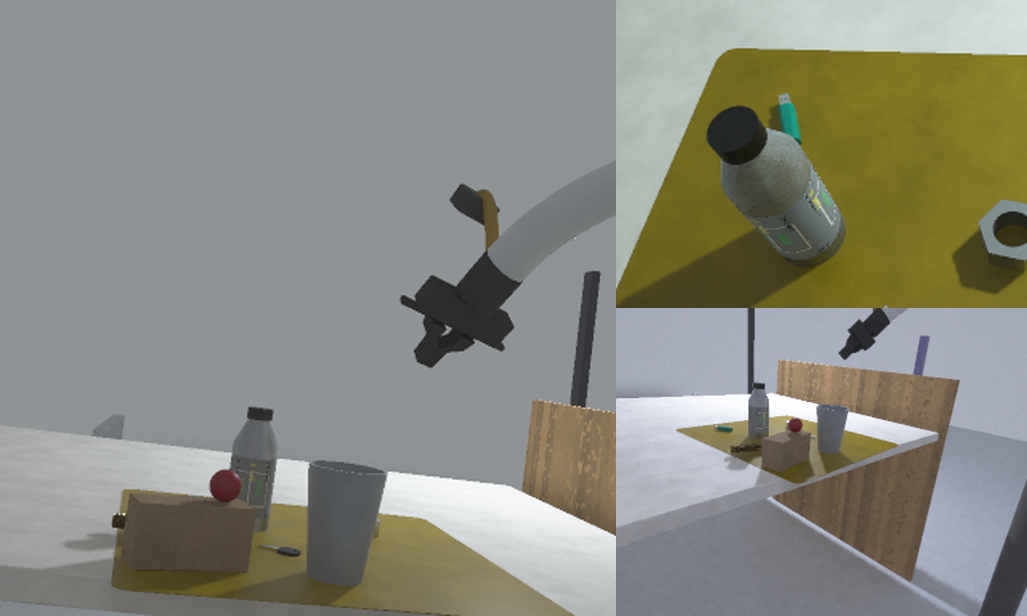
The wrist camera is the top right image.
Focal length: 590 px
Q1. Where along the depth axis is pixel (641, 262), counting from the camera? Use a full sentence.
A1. In camera coordinates, pixel (641, 262) has a depth of 46.0 centimeters.

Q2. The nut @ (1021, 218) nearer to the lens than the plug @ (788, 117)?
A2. Yes.

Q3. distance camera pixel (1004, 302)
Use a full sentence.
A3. Pixel (1004, 302) sits 36.1 centimeters from the camera.

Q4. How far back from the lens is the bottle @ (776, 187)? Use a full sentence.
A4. In this image, the depth of the bottle @ (776, 187) is roughly 33.3 centimeters.

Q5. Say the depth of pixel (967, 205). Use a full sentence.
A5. The distance between the lens and pixel (967, 205) is 40.4 centimeters.

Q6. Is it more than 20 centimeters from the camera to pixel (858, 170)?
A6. Yes.

